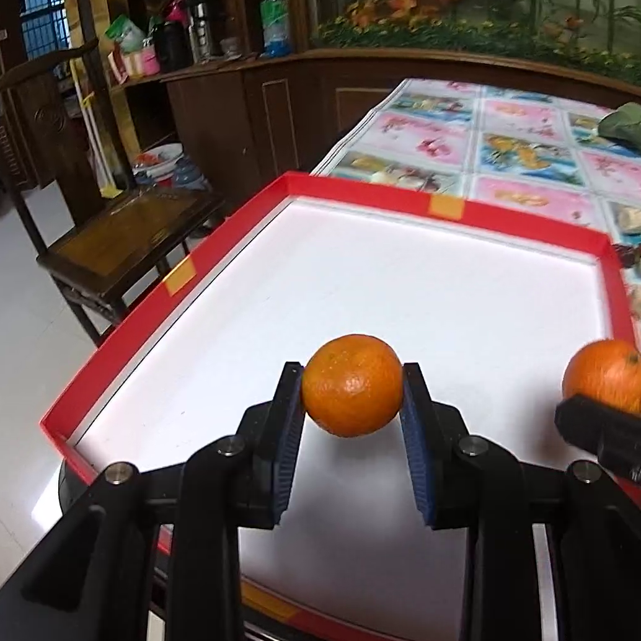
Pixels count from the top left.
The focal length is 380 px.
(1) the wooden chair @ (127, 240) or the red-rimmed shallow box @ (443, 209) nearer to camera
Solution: the red-rimmed shallow box
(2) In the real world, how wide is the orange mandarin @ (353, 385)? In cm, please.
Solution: ~3.0 cm
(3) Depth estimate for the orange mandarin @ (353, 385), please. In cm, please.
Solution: ~10.4 cm
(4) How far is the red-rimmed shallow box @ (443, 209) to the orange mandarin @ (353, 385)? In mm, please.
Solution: ~199 mm
